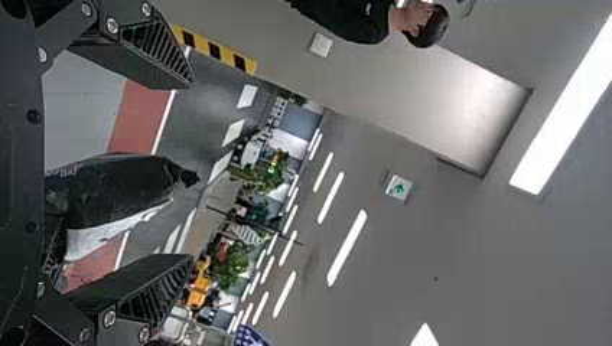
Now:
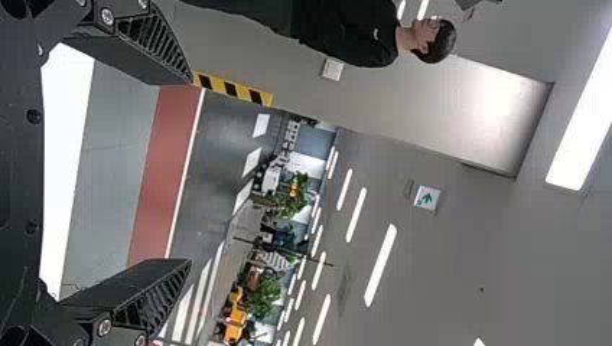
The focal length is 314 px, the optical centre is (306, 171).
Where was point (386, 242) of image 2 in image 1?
[354, 227]
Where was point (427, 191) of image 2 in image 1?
[400, 181]
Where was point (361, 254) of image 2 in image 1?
[330, 236]
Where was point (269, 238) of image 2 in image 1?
[242, 211]
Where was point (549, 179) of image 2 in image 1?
[512, 181]
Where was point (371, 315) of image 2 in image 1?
[331, 294]
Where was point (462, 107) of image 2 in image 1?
[443, 101]
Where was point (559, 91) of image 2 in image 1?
[536, 97]
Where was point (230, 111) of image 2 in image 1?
[215, 77]
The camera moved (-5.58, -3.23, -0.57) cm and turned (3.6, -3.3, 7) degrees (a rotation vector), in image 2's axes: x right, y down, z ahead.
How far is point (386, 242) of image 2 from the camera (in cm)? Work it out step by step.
Match in image 1: (354, 227)
Lens distortion: small
Without the rotation = (354, 227) rotated by (-3.6, 3.3, -7) degrees = (381, 241)
Parallax in x = 381 - 386 = -5 px, too small to triangulate
Estimated depth ≈ 460.2 cm
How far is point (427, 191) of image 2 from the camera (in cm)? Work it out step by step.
Match in image 1: (400, 181)
Lens distortion: small
Without the rotation = (400, 181) rotated by (-3.6, 3.3, -7) degrees = (422, 188)
Parallax in x = 422 - 427 = -5 px, too small to triangulate
Estimated depth ≈ 325.9 cm
